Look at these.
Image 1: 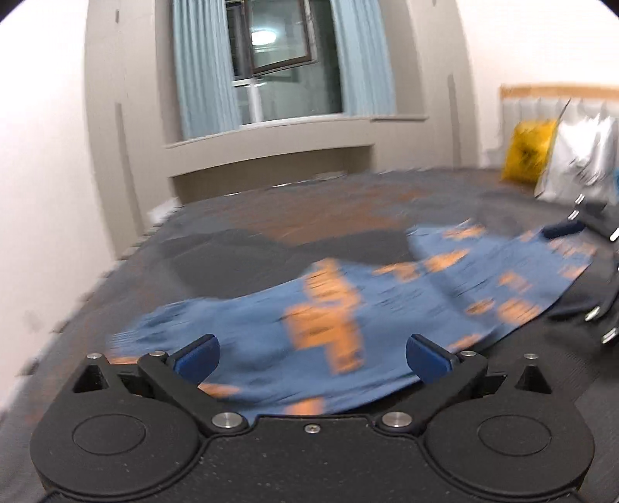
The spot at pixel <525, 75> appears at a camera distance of 1.28 m.
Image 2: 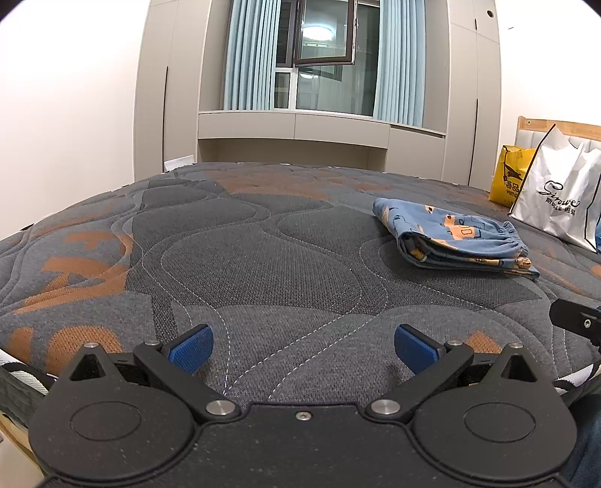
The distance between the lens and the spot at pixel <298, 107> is 2.43 m.
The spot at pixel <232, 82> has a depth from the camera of 2.04 m.
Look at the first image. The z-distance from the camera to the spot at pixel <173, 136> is 1.77 m.
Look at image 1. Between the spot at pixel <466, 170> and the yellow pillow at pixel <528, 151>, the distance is 0.51 m.
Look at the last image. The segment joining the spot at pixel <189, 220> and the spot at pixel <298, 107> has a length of 2.44 m.
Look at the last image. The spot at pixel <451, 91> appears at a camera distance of 1.71 m.
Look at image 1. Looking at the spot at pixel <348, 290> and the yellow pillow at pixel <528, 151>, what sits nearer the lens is the spot at pixel <348, 290>.
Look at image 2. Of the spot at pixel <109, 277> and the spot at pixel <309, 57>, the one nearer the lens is the spot at pixel <109, 277>.
